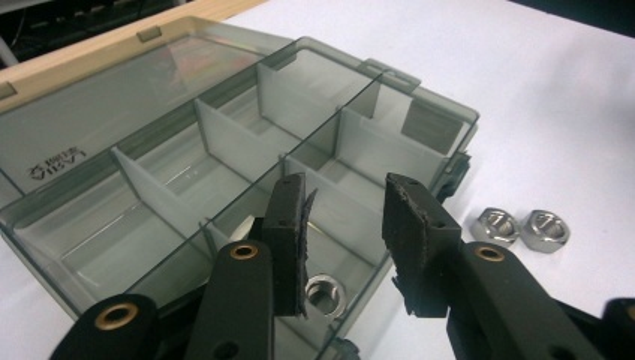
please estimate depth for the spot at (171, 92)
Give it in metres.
0.244 m or so.

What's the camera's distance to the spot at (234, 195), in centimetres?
Somewhere near 18.8 cm.

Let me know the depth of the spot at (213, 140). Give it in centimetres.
That's 19.1 cm.

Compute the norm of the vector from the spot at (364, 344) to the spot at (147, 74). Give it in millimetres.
Roughly 245 mm.

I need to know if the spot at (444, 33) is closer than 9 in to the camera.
no

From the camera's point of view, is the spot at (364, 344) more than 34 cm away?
no

